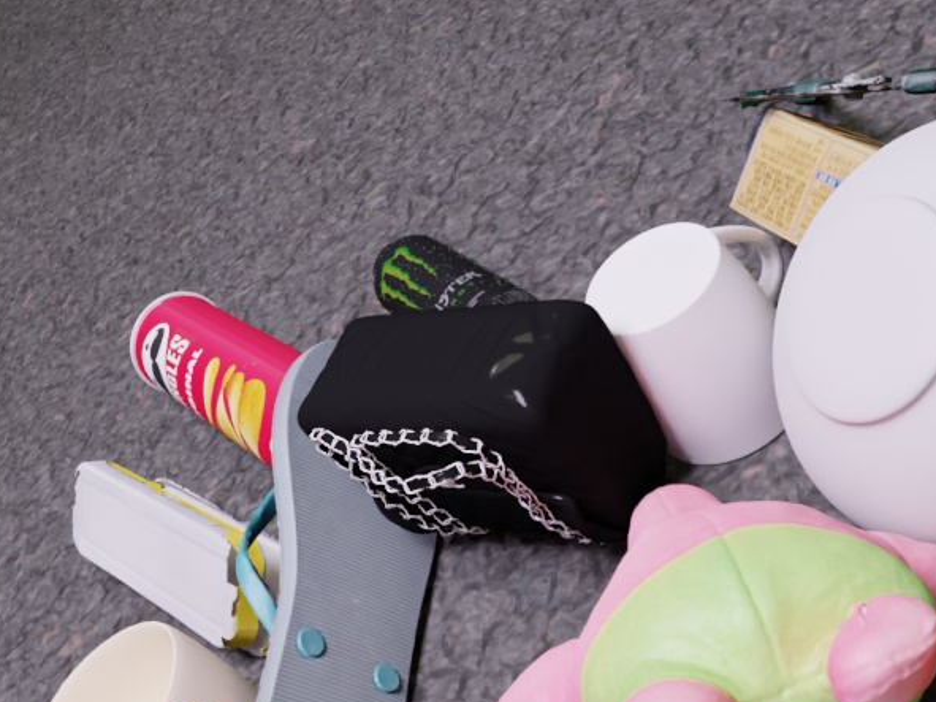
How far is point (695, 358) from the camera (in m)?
0.64
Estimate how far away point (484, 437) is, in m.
0.62
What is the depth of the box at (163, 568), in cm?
83.7
